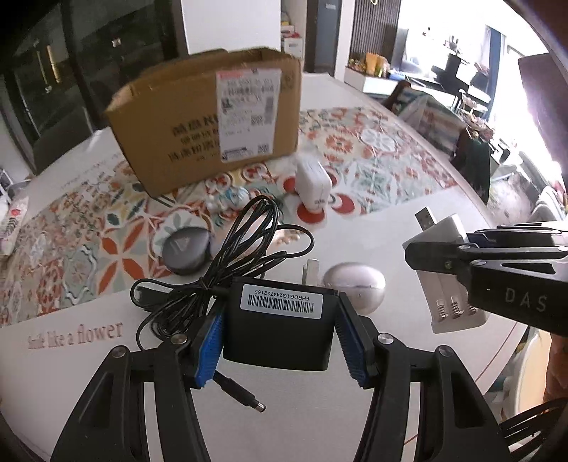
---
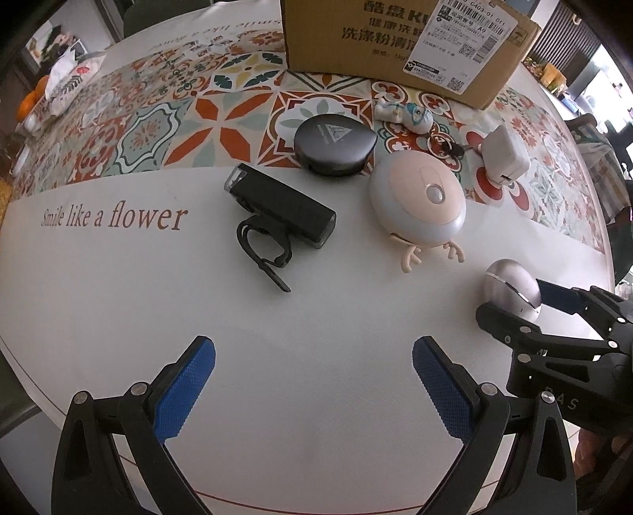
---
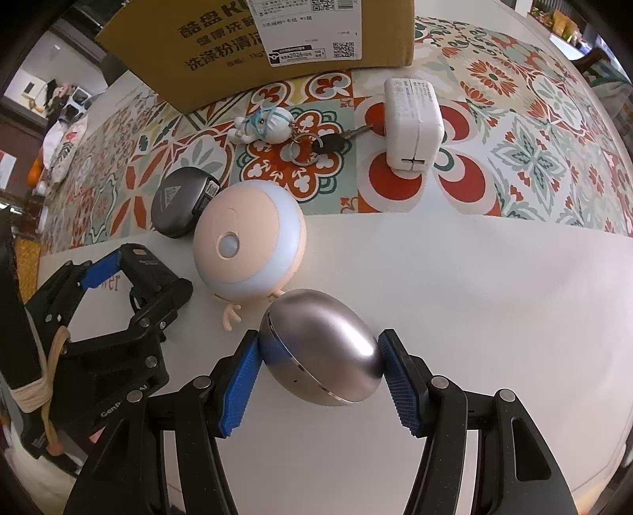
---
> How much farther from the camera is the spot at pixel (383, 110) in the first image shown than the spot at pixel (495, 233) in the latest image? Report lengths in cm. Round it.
32 cm.
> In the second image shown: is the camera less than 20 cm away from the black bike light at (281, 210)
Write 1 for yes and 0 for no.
1
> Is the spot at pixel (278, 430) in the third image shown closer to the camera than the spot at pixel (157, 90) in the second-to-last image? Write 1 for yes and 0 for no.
1
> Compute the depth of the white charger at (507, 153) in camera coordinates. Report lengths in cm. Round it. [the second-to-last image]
Around 14 cm.
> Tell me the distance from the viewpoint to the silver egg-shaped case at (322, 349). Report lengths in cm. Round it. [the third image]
Around 9 cm.
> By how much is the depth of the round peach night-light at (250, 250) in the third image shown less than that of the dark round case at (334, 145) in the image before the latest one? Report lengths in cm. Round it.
3 cm.
